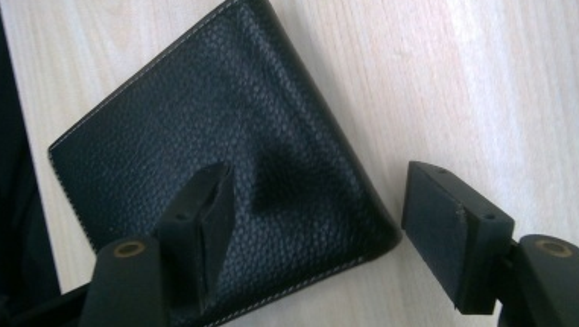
Question: Depth of the black wallet at column 202, row 110 from the viewer in inches? Answer in JSON.
Answer: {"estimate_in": 5}

Question: What is the distance between the camera and the point at column 339, row 326 in inches? Answer in JSON.
Answer: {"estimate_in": 5}

Question: Tell me if the point at column 567, row 47 is farther away than the point at column 66, row 175. Answer in JSON.
Answer: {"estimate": false}

Question: Estimate the distance from the camera to the point at column 491, row 114. (Unit: inches) Answer in JSON.
Answer: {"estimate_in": 4}

Question: More than 7.4 inches between the camera and the point at column 84, row 60? Answer in JSON.
Answer: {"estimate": false}

Question: Estimate the distance from the camera to the point at column 122, row 133. (Unit: inches) Answer in JSON.
Answer: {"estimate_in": 5}

Question: Give me the range from the camera to the point at column 368, row 92. (Unit: inches) Answer in JSON.
Answer: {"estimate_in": 5}

Question: Any idea how far the black wallet at column 202, row 110 is from the point at column 84, row 60 in inches? Answer in JSON.
Answer: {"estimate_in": 3}

